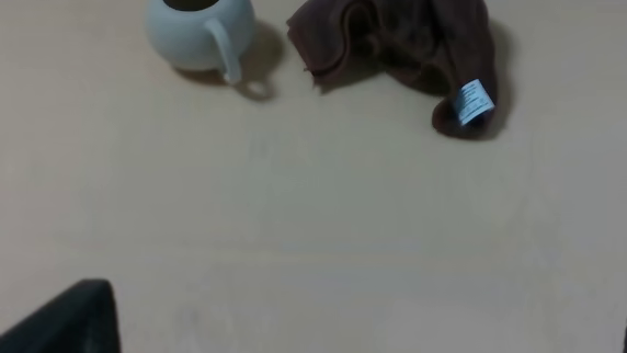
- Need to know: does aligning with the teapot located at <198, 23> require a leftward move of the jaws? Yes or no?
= Yes.
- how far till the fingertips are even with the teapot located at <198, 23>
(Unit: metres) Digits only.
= 0.411
